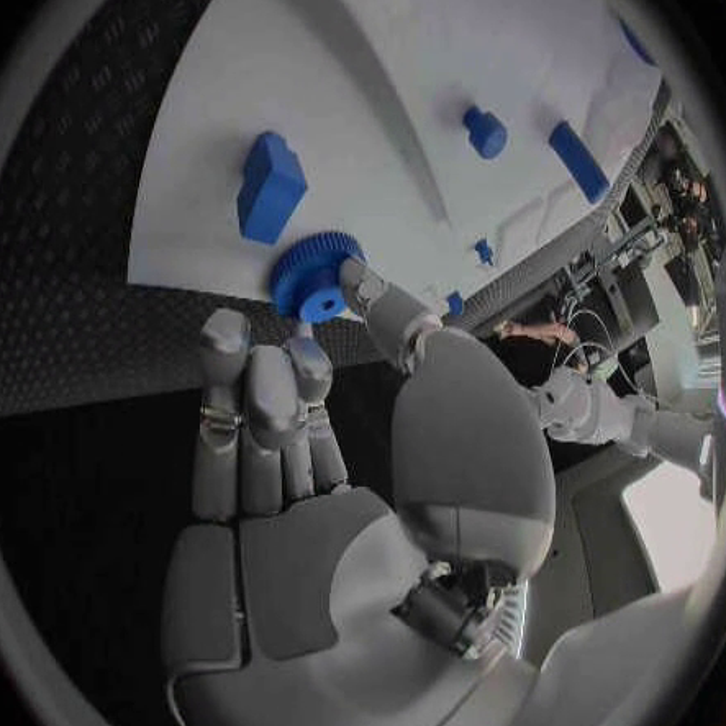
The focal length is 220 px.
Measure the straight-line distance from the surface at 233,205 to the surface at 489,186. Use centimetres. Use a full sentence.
The real-world distance between the surface at 233,205 and the surface at 489,186 is approximately 14.5 centimetres.
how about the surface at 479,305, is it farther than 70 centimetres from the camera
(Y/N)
N
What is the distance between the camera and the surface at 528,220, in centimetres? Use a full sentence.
Along the camera's viewing axis, the surface at 528,220 is 16.2 centimetres out.
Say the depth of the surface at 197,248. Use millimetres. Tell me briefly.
The surface at 197,248 is at a depth of 75 millimetres.
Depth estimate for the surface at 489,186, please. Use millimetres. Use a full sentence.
From the viewpoint of this photo, the surface at 489,186 is 113 millimetres away.
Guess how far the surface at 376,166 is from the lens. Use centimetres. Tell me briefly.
The surface at 376,166 is at a depth of 8.3 centimetres.
